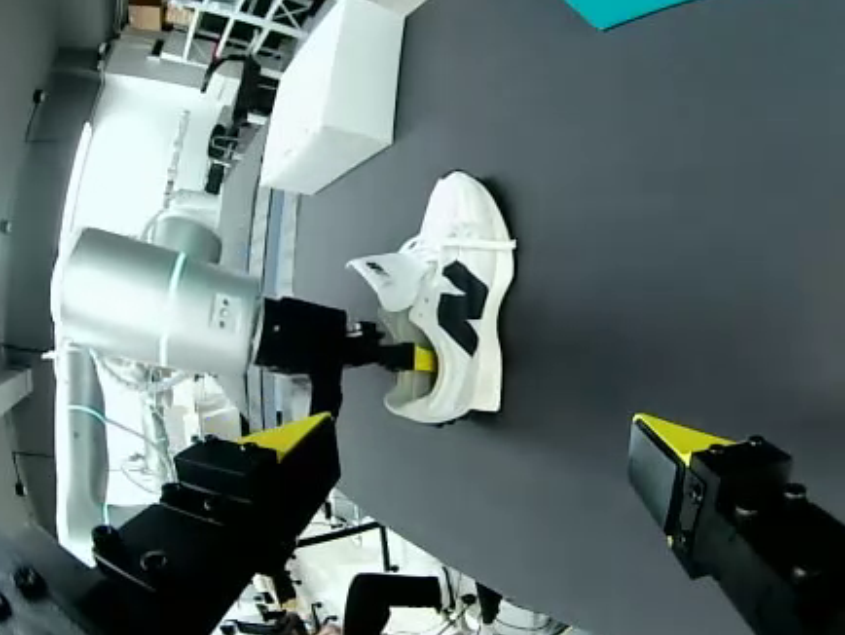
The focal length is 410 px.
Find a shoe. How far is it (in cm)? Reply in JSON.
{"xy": [448, 275], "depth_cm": 43.8}
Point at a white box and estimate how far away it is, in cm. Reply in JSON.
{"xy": [331, 119], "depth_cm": 59.2}
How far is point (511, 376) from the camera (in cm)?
45.1
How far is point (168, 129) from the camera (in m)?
3.542
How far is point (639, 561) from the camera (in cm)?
30.9
